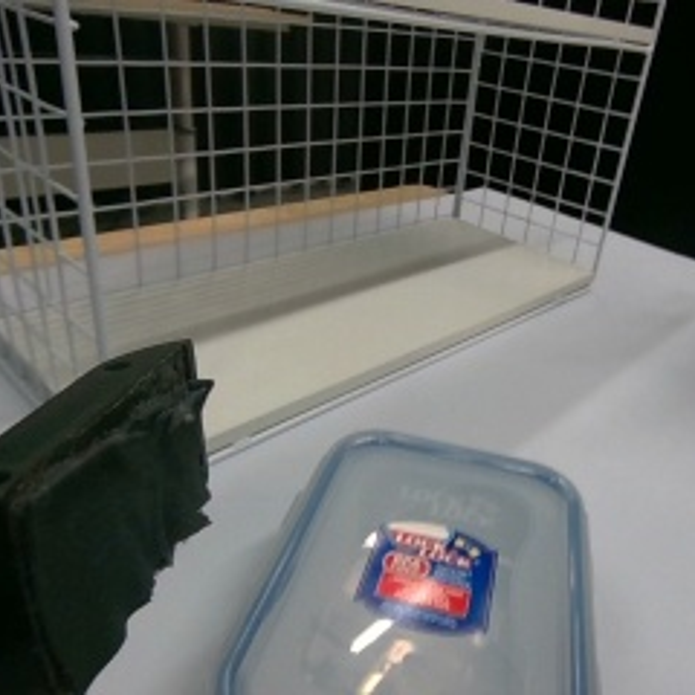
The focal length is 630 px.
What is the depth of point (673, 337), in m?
0.481
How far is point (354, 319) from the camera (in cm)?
40.9
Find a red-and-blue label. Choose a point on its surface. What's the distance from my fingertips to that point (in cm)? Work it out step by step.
Where the fingertips would meet: at (496, 389), depth: about 11.4 cm
Red-and-blue label: at (427, 577), depth: about 18.1 cm
Ahead = object depth - fingertip depth = 18.1 - 11.4 = 6.7 cm
Right of the fingertips: about -1.4 cm
Down from the fingertips: about 5.9 cm
Total distance = sqrt(ahead^2 + right^2 + down^2) = sqrt(6.7^2 + (-1.4)^2 + 5.9^2) = 9.0 cm
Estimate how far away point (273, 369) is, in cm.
34.3
